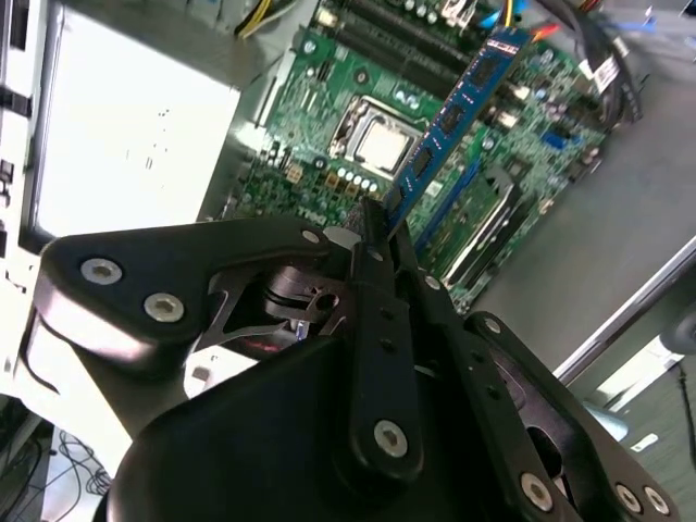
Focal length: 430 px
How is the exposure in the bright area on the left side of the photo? Overexposed, washed out to white.
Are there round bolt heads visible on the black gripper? Yes, several.
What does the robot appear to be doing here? It seems to be handling a memory stick over a computer circuit board.
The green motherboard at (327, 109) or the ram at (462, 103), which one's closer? the ram
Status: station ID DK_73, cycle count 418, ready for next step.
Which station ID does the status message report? The status message reports station ID DK_73.
